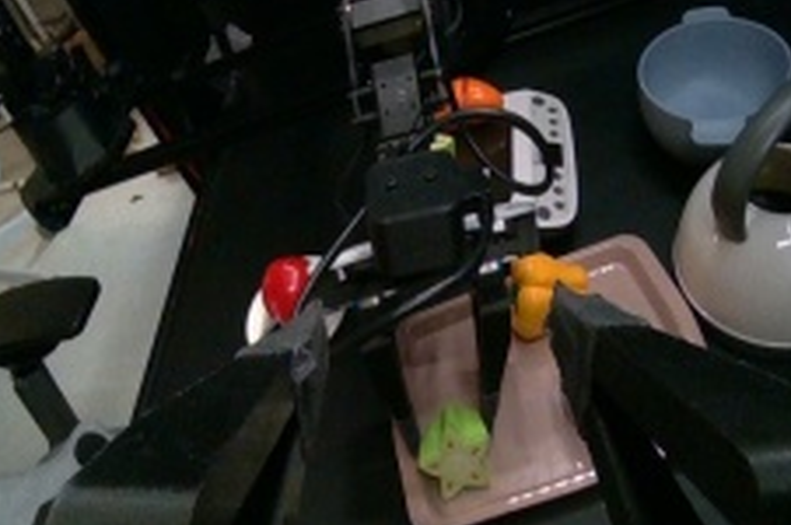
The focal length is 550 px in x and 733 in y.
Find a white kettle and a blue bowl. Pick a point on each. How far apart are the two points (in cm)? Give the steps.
White kettle: pixel (778, 211), depth: about 40.7 cm
Blue bowl: pixel (715, 71), depth: about 55.9 cm
Offset across the image: about 12.2 cm
Depth offset = 55.9 - 40.7 = 15.2 cm
Straight-line distance = sqrt(offset across the image^2 + depth offset^2) = sqrt(12.2^2 + 15.2^2) = 19.5 cm
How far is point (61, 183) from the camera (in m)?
0.697
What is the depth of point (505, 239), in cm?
30.9
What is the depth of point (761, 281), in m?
0.373
